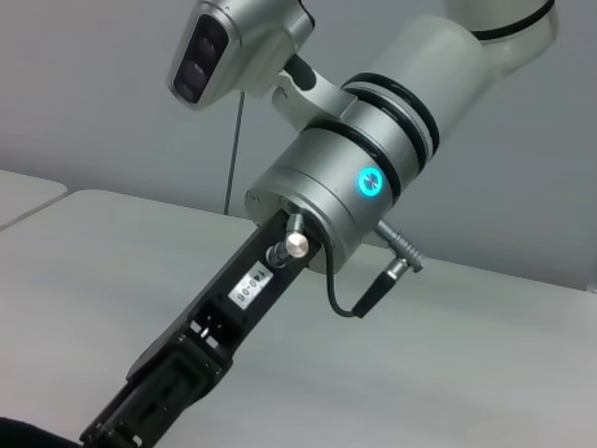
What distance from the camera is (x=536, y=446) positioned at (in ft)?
1.642

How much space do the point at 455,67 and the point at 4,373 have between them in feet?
1.041

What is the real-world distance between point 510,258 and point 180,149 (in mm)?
365

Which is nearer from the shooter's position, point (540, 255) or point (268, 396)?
point (268, 396)

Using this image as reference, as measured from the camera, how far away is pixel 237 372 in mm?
524

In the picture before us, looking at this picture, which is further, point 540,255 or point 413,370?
point 540,255

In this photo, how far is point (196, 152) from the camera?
0.847 m

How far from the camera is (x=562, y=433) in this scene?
0.521 metres

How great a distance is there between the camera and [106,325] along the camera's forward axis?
0.554 m

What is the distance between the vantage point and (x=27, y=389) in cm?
46.2

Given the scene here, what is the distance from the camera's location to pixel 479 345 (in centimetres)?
63.0

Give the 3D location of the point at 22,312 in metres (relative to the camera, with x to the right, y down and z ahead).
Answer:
(-0.195, 0.063, 0.551)

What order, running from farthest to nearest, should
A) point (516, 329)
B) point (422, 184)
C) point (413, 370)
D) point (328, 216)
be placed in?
point (422, 184) > point (516, 329) > point (413, 370) > point (328, 216)

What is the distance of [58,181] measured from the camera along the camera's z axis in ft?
2.875

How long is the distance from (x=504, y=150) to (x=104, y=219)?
1.318 feet

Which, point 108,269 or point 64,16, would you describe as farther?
point 64,16

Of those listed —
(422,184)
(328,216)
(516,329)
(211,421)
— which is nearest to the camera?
(328,216)

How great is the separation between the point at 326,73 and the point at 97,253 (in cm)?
29.9

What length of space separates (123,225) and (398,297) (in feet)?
0.883

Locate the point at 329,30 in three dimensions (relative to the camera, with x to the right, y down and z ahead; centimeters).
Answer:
(3.1, -19.5, 79.3)

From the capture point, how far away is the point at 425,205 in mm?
826

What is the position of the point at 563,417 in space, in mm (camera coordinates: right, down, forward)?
(175, 128, 541)

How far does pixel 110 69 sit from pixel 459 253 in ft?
1.365
